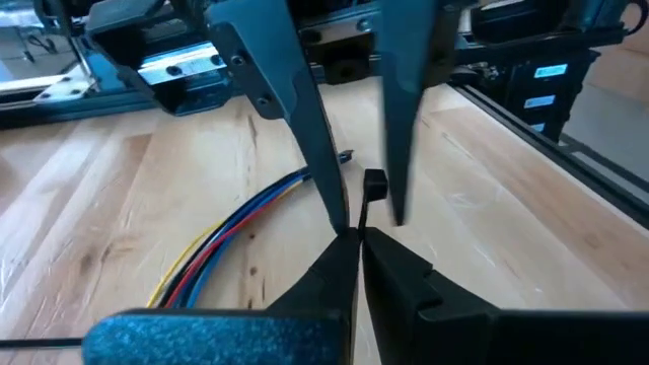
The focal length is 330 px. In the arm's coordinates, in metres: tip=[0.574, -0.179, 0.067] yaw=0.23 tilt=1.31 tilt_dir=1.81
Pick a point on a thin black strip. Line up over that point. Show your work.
Thin black strip: pixel (619, 197)
Where the gripper would land: (356, 242)
Offset right in the picture ≈ 0.176 m
Offset up in the picture ≈ 0.088 m
Picture right, in the arm's axes = (cos(yaw), sin(yaw)) = (cos(0.23), sin(0.23)) = (0.974, 0.228)
Picture up, in the arm's axes = (-sin(yaw), cos(yaw)) = (-0.228, 0.974)
Move = offset right · picture right + offset up · picture up = 0.176 · (0.974, 0.228) + 0.088 · (-0.228, 0.974) = (0.151, 0.126) m
Target = tip + move = (0.574, -0.179) + (0.151, 0.126) = (0.725, -0.053) m
Distance to move = √(0.151² + 0.126²) = 0.197 m
Lined up before moving (within 0.02 m)? 0.197 ≥ 0.02, so no
